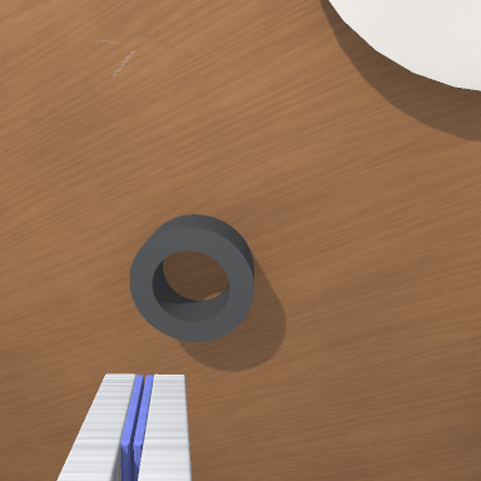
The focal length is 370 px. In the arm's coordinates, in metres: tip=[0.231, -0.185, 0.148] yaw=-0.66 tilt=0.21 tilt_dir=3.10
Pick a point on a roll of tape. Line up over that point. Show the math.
Roll of tape: pixel (181, 308)
Spot straight below the gripper: (191, 279)
Offset right in the picture ≈ -0.003 m
Offset up in the picture ≈ -0.010 m
Picture right, in the arm's axes = (cos(yaw), sin(yaw)) = (cos(-0.66), sin(-0.66)) = (0.790, -0.613)
Picture up, in the arm's axes = (-sin(yaw), cos(yaw)) = (0.613, 0.790)
Move = offset right * picture right + offset up * picture up = -0.003 * (0.790, -0.613) + (-0.010) * (0.613, 0.790) = (-0.009, -0.006) m
Target = tip + move = (0.231, -0.185) + (-0.009, -0.006) = (0.222, -0.191) m
Length of the move = sqrt((-0.009)^2 + (-0.006)^2) = 0.011 m
Lined up already (within 0.02 m)? 0.011 < 0.02, so yes
